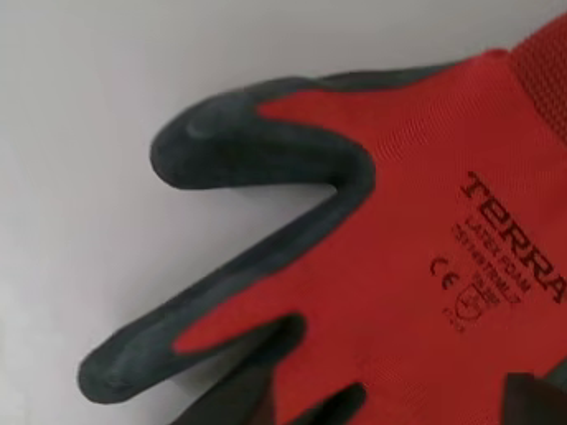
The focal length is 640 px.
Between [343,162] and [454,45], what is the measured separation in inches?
2.21

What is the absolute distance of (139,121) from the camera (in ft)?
0.759

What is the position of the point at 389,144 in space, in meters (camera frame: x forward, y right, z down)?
(0.188, 0.031, -0.020)

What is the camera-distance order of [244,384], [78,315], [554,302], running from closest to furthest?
[244,384]
[554,302]
[78,315]

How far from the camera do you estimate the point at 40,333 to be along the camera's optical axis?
22.8 centimetres

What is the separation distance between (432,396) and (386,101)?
88mm

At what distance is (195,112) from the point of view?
0.198 meters

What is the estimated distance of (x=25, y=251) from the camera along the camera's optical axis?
0.767 feet

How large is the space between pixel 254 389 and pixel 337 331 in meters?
0.092

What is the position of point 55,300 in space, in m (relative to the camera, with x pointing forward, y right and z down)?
(0.228, -0.080, 0.031)

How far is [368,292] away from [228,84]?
3.53 inches

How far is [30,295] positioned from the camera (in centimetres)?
23.1

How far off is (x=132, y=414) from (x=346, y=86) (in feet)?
0.426

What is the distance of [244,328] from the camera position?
182mm

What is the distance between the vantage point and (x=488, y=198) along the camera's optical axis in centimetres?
18.0

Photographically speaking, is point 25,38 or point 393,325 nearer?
point 393,325

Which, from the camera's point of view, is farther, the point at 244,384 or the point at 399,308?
the point at 399,308

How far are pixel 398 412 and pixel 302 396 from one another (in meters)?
0.028

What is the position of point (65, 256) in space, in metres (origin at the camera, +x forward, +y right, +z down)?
(0.230, -0.076, 0.016)

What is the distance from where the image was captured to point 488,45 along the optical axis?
0.672 ft

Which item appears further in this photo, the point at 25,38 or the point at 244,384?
the point at 25,38

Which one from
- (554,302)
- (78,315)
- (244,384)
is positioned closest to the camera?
(244,384)

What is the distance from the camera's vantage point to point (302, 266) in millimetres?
185
